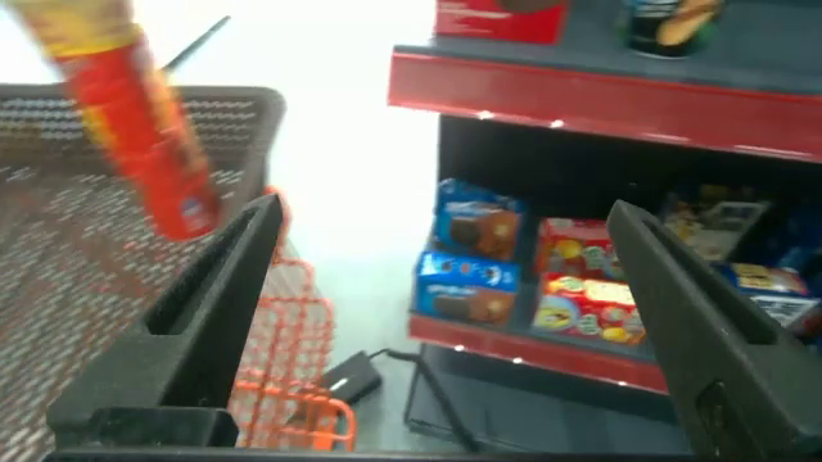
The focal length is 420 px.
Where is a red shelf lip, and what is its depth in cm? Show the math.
Position in the image: (700, 116)
Edge pixels: (604, 133), (610, 76)
Apparent size = √((610 − 604)² + (133 − 76)²) = 57 px
True size ≈ 4.0 cm
Depth = focal length × true size ÷ apparent size = 420 × 4.0 ÷ 57 = 29.5 cm
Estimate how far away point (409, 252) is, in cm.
140.5
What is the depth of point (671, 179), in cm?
60.7
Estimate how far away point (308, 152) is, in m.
1.753
